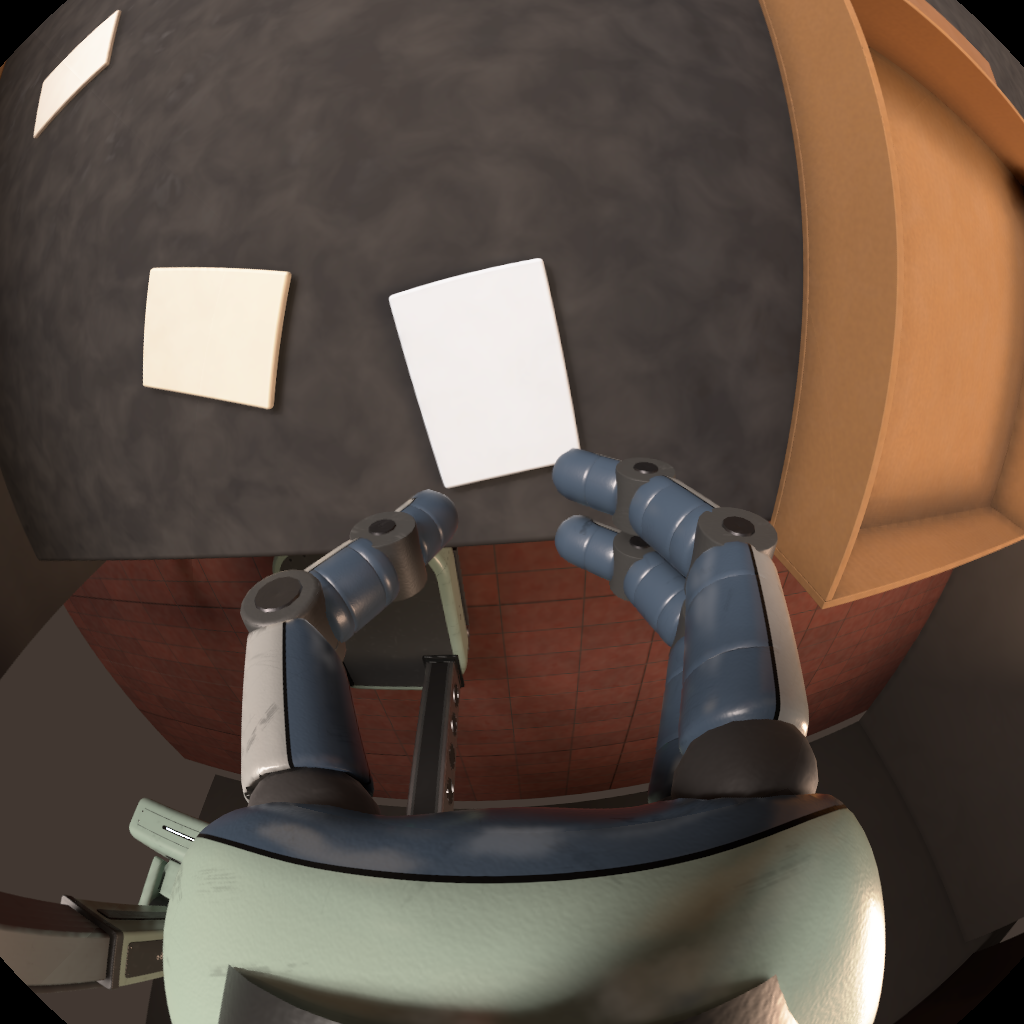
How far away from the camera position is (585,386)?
0.265m

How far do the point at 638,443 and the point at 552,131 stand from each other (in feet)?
0.753

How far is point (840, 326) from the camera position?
19.7cm

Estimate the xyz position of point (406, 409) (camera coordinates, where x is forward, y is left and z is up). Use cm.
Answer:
(26.8, 7.2, 7.0)

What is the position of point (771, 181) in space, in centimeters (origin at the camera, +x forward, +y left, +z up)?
(18.7, -19.1, 24.3)

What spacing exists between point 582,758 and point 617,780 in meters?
0.461

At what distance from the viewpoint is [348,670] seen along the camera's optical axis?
1.096 meters

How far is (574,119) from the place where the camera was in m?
0.175

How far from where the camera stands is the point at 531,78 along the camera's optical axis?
0.158m

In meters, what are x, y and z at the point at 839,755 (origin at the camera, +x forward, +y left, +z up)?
(2.008, -2.499, -1.858)

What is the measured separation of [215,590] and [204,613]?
7.40 inches

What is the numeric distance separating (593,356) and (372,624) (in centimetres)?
94.9

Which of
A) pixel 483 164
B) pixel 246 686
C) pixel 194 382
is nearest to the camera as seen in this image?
pixel 246 686

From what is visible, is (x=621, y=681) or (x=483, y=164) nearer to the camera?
(x=483, y=164)

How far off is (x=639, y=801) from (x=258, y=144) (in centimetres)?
309.4

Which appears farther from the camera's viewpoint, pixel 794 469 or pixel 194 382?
pixel 794 469

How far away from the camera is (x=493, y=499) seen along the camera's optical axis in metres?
0.303

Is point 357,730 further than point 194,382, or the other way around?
point 194,382

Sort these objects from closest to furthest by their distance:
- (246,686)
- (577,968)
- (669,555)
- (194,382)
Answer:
(577,968)
(246,686)
(669,555)
(194,382)

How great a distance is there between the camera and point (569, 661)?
146.9 centimetres

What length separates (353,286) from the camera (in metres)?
0.225

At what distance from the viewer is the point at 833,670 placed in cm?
172.5

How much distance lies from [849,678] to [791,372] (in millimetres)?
2720
